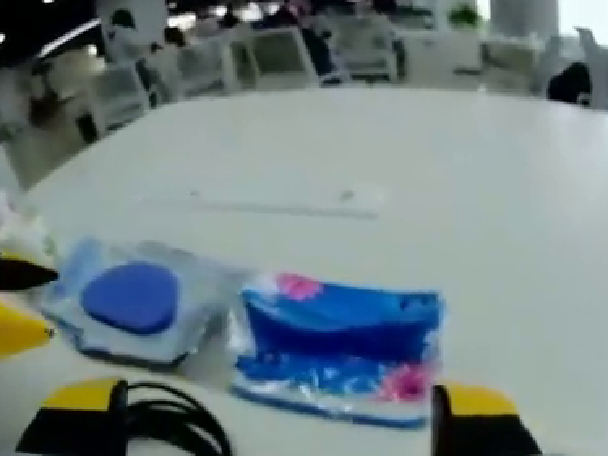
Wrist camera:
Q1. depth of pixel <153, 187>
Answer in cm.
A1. about 48.2 centimeters

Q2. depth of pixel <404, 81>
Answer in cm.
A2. about 270.1 centimeters

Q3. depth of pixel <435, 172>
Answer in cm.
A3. about 41.8 centimeters

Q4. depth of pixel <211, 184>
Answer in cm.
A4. about 46.3 centimeters

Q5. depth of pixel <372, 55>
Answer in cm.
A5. about 264.8 centimeters

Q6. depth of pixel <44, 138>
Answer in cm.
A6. about 389.3 centimeters

